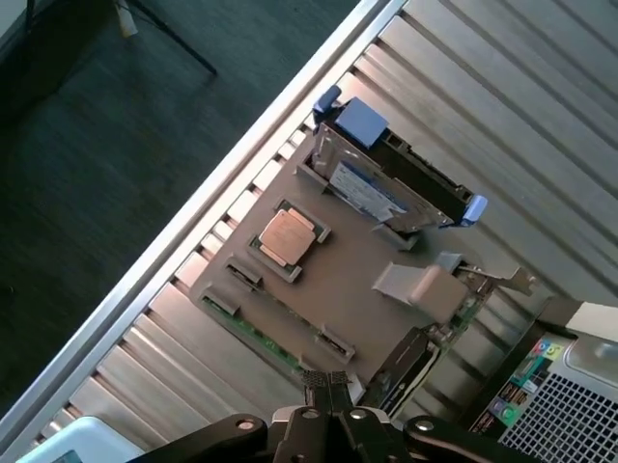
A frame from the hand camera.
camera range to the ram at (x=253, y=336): 344 millimeters.
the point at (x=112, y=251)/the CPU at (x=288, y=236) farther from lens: The point at (x=112, y=251).
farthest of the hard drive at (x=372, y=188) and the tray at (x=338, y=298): The tray.
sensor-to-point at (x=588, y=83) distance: 398 millimeters.
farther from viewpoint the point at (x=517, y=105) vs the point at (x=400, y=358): The point at (x=517, y=105).
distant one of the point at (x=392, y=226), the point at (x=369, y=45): The point at (x=369, y=45).
